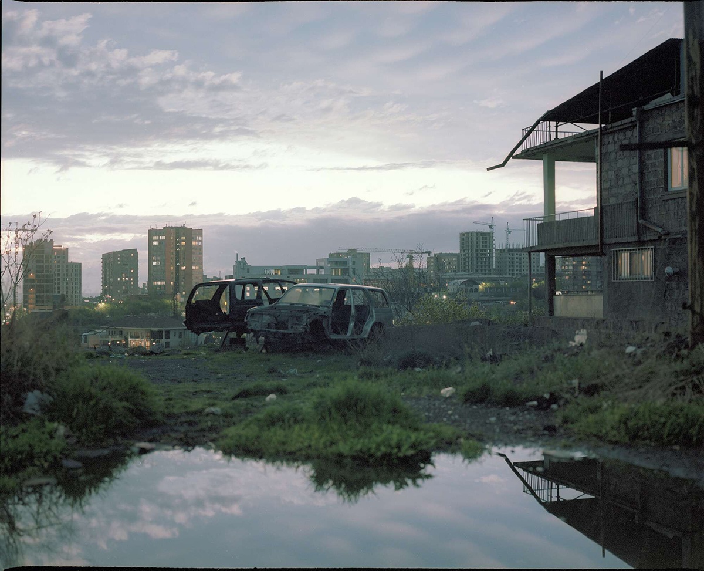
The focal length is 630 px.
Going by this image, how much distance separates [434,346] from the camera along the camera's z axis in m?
14.8

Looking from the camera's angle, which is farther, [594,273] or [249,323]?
[594,273]

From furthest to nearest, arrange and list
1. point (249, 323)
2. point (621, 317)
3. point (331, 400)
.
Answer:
point (621, 317) → point (249, 323) → point (331, 400)

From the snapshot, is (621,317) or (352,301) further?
(621,317)

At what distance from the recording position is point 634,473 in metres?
5.25

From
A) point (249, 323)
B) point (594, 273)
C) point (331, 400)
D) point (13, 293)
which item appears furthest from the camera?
point (594, 273)

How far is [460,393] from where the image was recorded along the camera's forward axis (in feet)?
26.3

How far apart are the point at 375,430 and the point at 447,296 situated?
83.3 ft

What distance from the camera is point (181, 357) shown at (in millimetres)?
14273

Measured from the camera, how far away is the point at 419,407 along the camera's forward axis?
25.2 ft

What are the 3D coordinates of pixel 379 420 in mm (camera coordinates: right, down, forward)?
(269, 1331, 6168)

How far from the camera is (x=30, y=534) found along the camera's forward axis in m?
3.92

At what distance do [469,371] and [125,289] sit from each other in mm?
50214

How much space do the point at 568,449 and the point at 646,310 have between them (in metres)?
14.5

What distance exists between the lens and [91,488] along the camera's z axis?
476cm

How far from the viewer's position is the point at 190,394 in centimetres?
870

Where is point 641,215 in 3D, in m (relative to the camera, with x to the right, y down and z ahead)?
(8.83, -2.13, 19.06)

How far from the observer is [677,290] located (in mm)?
17656

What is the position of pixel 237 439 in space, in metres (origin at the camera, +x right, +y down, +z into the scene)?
(-1.09, 1.46, 5.93)

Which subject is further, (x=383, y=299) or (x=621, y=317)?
(x=621, y=317)

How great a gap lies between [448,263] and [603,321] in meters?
35.5

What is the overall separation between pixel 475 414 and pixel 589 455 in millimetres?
1758

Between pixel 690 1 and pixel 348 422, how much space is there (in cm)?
586
